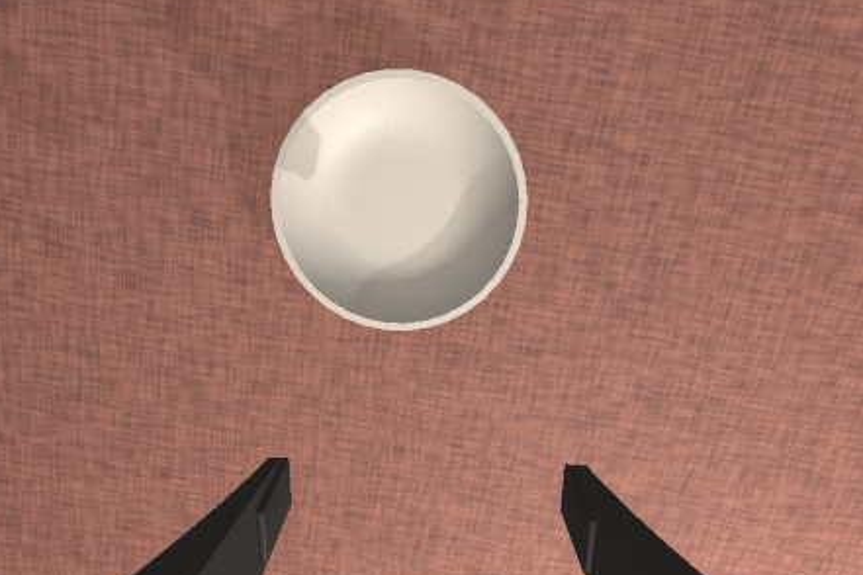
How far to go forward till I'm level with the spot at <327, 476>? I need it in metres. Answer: 0.095 meters
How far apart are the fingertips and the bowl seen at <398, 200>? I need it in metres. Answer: 0.117 meters
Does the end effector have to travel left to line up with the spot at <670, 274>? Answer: No
